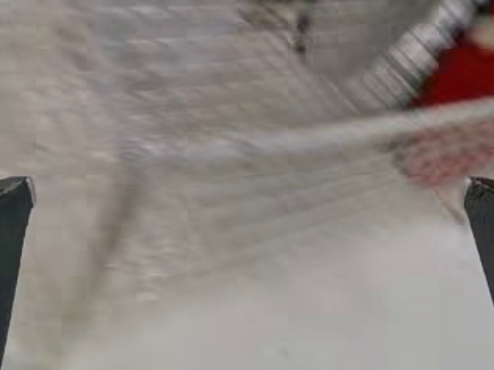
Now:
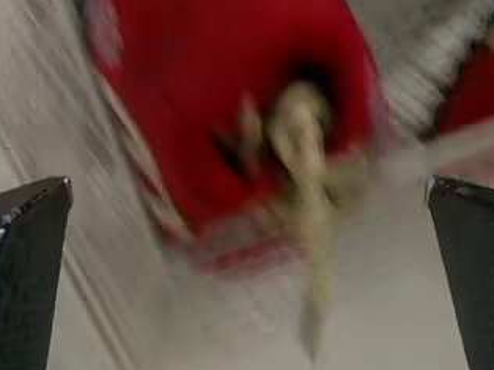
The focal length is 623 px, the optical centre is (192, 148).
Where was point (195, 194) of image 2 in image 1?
moved
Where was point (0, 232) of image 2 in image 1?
on the gripper
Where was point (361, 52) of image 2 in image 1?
moved
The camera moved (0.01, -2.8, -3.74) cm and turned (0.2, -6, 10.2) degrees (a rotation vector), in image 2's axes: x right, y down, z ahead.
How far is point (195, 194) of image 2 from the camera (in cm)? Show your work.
In image 1: it moved, so can't triangulate
Depth ≈ 14.3 cm
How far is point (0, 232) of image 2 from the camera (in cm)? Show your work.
In image 1: it moves with the camera, so can't triangulate
Depth ≈ 7.3 cm
